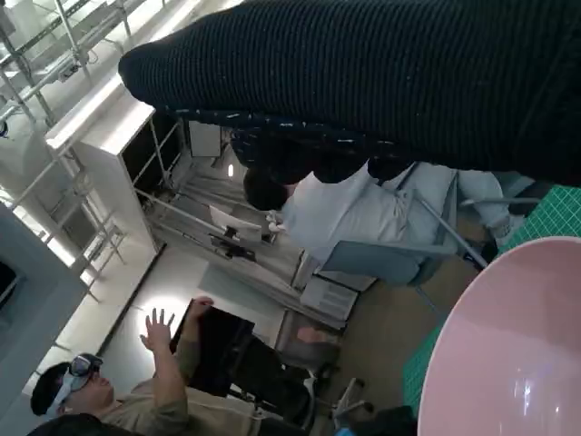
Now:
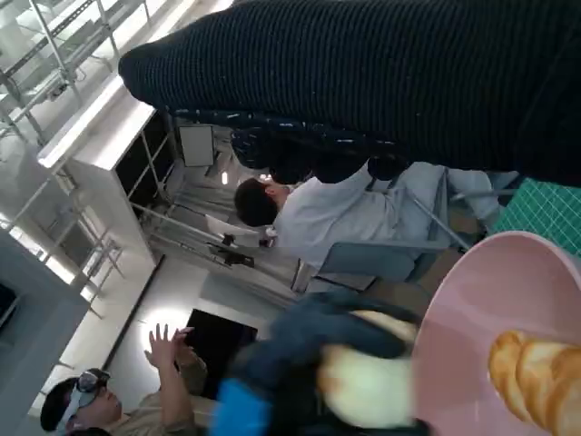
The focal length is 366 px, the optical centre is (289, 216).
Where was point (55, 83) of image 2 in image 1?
[67, 63]
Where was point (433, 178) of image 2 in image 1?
[443, 182]
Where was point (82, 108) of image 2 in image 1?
[92, 90]
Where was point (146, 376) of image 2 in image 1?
[140, 363]
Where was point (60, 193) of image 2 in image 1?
[65, 174]
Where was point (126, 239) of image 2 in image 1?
[129, 225]
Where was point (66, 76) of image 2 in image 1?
[78, 58]
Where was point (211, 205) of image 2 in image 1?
[215, 197]
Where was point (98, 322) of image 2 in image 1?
[96, 306]
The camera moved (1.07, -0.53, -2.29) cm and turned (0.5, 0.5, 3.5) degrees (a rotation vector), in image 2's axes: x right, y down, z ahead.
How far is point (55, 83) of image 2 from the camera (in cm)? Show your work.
In image 1: (67, 63)
Lens distortion: small
With the camera's turn undone = (67, 63) rotated by (-0.5, -0.5, -3.5) degrees = (55, 80)
Disparity in y = 80 - 83 = -3 px, too small to triangulate
Depth by eye ~ 270.2 cm
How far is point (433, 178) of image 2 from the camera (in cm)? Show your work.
In image 1: (443, 182)
Lens distortion: small
With the camera's turn undone = (443, 182) rotated by (-0.5, -0.5, -3.5) degrees = (437, 176)
Disparity in x = 437 - 433 = 4 px, too small to triangulate
Depth by eye ~ 145.2 cm
